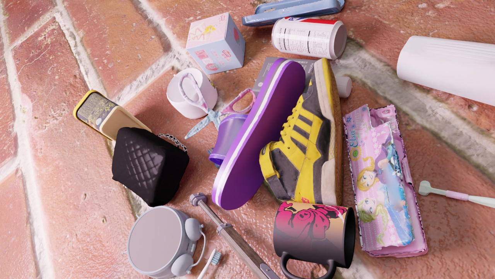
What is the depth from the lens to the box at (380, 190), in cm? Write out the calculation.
Edge pixels: (363, 104), (397, 257)
Physical size across the view ≈ 22.7 cm
Apparent size = √((397 - 363)² + (257 - 104)²) = 157 px
Focal length ≈ 350 px
Distance = focal length × physical size / apparent size = 350 × 22.7 / 157 = 50.6 cm
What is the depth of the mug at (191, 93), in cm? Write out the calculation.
Edge pixels: (172, 78), (206, 114)
Physical size across the view ≈ 10.6 cm
Apparent size = √((206 - 172)² + (114 - 78)²) = 50 px
Distance = focal length × physical size / apparent size = 350 × 10.6 / 50 = 74.2 cm
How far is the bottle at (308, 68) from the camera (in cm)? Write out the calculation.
Edge pixels: (254, 83), (352, 85)
Physical size across the view ≈ 18.2 cm
Apparent size = √((352 - 254)² + (85 - 83)²) = 98 px
Distance = focal length × physical size / apparent size = 350 × 18.2 / 98 = 65.0 cm
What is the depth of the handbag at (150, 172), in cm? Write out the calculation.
Edge pixels: (114, 149), (179, 184)
Physical size across the view ≈ 14.8 cm
Apparent size = √((179 - 114)² + (184 - 149)²) = 74 px
Distance = focal length × physical size / apparent size = 350 × 14.8 / 74 = 70.0 cm
